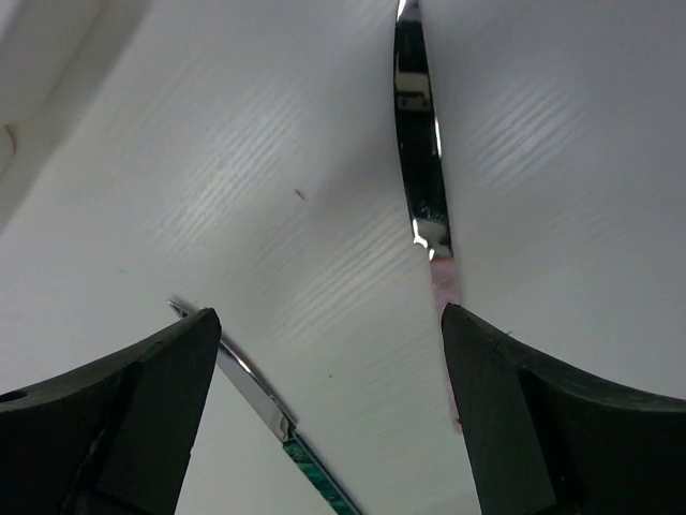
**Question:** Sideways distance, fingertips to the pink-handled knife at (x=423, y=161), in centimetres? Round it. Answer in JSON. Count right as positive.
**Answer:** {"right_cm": 4}

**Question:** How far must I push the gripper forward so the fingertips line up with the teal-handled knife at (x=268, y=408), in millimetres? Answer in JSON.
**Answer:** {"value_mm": 20}

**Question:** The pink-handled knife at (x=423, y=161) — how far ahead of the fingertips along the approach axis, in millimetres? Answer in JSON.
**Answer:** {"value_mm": 71}

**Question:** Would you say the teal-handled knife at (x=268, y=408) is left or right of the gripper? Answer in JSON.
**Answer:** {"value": "left"}

